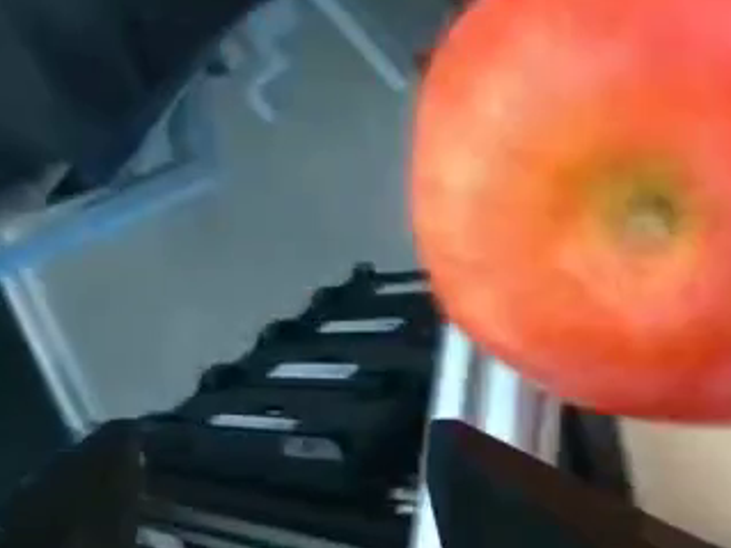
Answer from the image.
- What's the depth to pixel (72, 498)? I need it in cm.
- roughly 7.2 cm
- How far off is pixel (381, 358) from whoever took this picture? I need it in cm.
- roughly 31.8 cm
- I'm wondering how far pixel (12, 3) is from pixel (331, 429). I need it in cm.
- roughly 33.2 cm
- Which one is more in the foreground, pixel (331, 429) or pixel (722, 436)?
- pixel (722, 436)
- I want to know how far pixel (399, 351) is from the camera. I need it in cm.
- roughly 32.1 cm
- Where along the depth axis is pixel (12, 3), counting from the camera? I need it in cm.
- roughly 42.4 cm
